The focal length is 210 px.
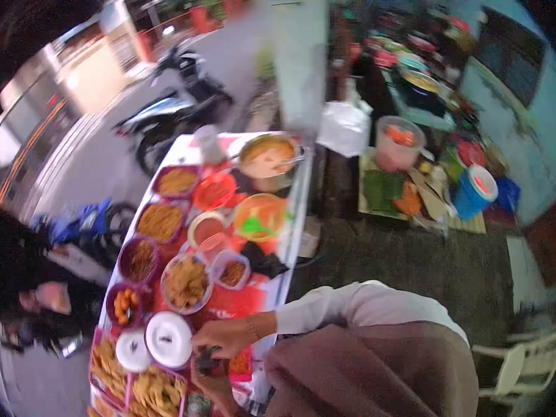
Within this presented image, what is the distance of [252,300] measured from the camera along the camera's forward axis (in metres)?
0.698

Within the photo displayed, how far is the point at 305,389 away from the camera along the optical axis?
200 millimetres

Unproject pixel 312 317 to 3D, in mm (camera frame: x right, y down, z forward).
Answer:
(63, 196, 348)

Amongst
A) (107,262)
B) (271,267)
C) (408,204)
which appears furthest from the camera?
(107,262)

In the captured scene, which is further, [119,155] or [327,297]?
[119,155]

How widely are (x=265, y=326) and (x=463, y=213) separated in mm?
1322

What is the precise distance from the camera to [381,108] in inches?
47.66

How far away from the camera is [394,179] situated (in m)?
1.067

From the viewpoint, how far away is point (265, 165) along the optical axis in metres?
0.885

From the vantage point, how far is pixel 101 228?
110.3 centimetres

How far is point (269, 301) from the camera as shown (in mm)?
699

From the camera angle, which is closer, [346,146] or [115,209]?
[346,146]

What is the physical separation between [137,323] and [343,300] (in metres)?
0.819

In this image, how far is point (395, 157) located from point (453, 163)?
1.384ft

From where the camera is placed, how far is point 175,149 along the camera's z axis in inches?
44.83

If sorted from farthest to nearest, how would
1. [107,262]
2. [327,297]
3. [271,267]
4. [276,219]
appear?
[107,262]
[276,219]
[271,267]
[327,297]

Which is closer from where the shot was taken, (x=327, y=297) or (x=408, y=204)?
(x=327, y=297)

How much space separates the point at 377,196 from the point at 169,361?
125.1 centimetres

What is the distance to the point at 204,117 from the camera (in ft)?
6.373

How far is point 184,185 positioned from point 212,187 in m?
0.161

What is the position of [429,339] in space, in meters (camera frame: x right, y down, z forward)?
(0.143, 0.120, 0.133)

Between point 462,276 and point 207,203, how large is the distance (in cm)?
160.3

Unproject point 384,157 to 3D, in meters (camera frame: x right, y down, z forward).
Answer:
(0.616, -0.293, 1.098)
